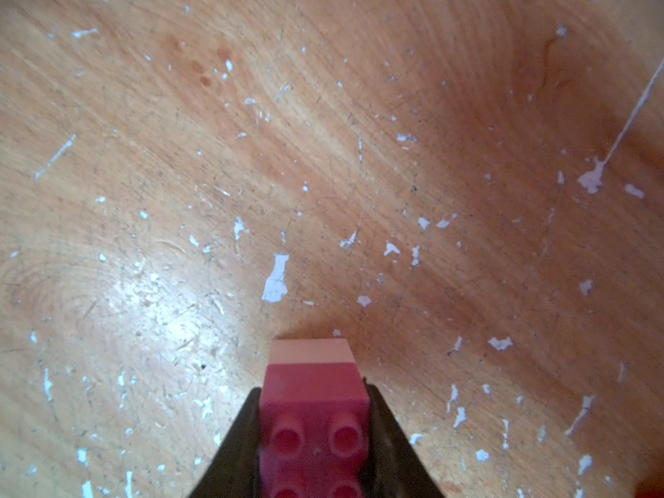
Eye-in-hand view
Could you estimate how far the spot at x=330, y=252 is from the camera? 10.2 cm.
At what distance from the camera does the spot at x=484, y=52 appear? 10.1 cm.
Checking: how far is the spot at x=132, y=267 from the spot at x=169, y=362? 3.5 cm.
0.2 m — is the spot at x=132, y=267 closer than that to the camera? Yes.
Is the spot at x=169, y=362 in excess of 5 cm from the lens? Yes.
